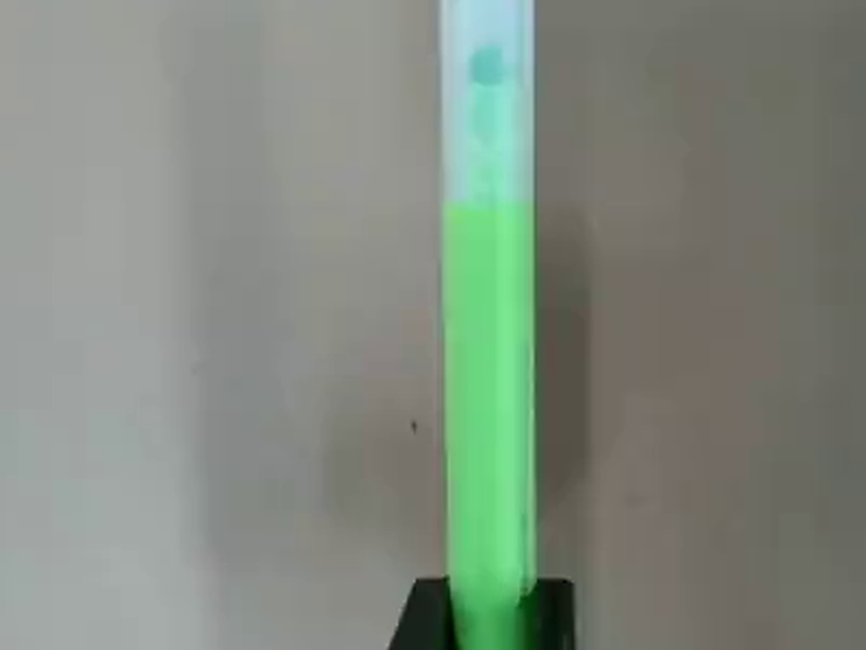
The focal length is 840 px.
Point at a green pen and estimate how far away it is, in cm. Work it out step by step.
Pixel: (486, 14)
Endpoints: (445, 367), (534, 366)
Size in pixels = sqrt((534 - 445)^2 + (367 - 366)^2) = 89 px
True size ≈ 1.5 cm
Distance = focal length * true size / size in pixels = 840 * 1.5 / 89 = 14.2 cm
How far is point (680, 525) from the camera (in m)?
0.220
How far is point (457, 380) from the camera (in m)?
0.141
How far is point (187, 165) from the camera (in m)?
0.207
